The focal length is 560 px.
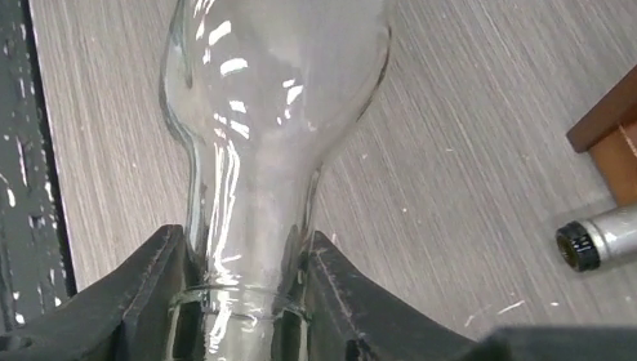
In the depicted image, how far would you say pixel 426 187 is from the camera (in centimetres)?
37.7

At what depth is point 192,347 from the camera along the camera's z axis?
4.50 inches

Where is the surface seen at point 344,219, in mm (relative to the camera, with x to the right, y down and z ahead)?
(16, 26, 373)

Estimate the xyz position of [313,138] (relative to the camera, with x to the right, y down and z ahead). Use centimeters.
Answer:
(-0.1, -1.0, 13.6)

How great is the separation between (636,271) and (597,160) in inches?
2.75

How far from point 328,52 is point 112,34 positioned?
1.102 ft

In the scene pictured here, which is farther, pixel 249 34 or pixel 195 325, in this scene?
pixel 249 34

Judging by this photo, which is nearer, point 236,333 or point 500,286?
point 236,333

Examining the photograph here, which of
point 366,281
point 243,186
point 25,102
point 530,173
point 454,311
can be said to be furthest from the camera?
point 25,102

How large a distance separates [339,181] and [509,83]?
0.441 feet

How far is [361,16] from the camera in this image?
0.14 meters

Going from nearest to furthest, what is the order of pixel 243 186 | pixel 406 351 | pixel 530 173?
pixel 406 351
pixel 243 186
pixel 530 173

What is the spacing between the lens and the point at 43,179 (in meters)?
0.39

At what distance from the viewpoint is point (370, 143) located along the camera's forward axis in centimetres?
38.8

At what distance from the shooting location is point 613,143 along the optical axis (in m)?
0.35

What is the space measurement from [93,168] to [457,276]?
259 millimetres

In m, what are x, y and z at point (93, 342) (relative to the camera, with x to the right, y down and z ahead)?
(-0.030, 0.021, 0.071)

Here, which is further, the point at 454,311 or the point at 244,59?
the point at 454,311

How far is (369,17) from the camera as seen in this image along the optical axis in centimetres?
14.6

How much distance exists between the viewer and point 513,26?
409 mm

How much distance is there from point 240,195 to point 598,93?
0.34 meters

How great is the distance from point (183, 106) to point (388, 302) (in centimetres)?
7.4

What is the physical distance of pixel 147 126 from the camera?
1.303 ft
